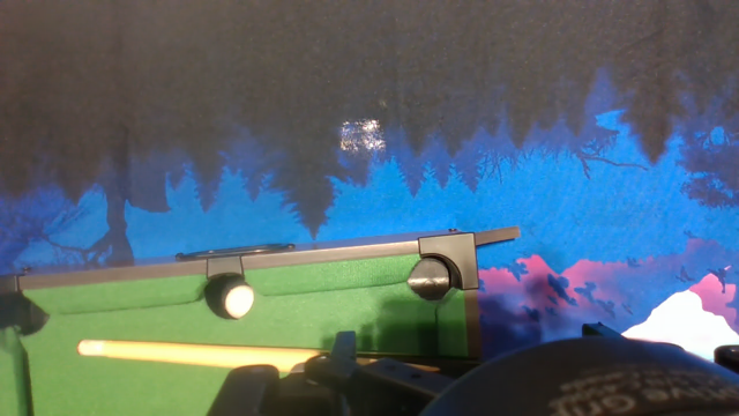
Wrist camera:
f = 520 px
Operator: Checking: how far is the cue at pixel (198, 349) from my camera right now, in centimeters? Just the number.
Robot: 36.6
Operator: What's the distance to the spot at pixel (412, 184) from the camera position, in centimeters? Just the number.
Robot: 42.7
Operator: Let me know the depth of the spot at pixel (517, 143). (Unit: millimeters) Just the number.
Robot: 426
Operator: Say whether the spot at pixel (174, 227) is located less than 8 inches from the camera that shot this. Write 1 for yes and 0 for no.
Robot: 0
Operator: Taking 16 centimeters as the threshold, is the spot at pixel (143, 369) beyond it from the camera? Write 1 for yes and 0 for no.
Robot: 1
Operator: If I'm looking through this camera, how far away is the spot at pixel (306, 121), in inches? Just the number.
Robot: 16.7
